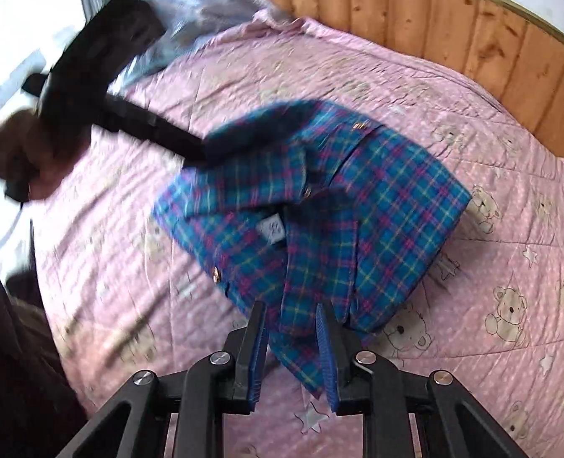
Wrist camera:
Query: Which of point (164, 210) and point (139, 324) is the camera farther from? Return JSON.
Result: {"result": "point (164, 210)"}
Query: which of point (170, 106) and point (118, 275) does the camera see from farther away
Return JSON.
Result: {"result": "point (170, 106)"}
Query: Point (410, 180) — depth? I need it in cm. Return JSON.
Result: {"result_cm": 18.7}
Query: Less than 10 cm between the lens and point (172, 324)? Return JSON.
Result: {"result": false}
